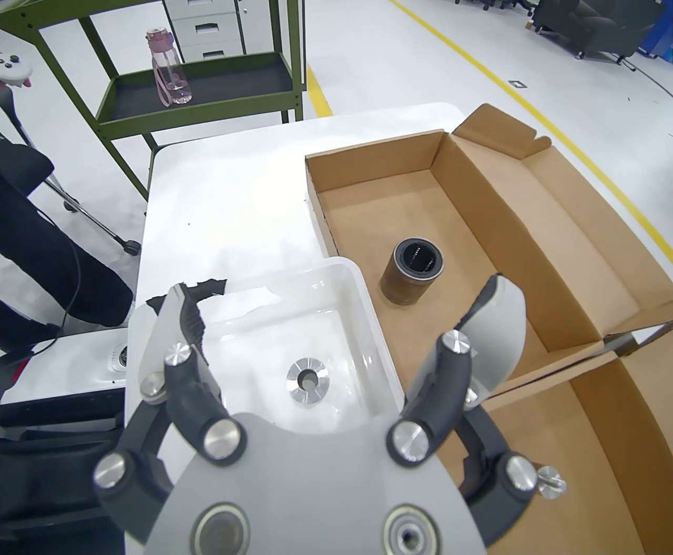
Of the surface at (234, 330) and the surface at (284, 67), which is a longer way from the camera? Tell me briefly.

The farther one is the surface at (284, 67).

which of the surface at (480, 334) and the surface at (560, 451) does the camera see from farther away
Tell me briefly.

The surface at (560, 451) lies farther out.

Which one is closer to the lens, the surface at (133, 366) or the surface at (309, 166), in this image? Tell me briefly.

Pretty sure it's the surface at (133, 366).

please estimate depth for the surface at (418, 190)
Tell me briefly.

Looks like 37.6 centimetres.

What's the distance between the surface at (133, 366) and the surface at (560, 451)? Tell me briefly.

It's about 39.1 centimetres.

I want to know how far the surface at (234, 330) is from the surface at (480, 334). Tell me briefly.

Approximately 26.2 centimetres.

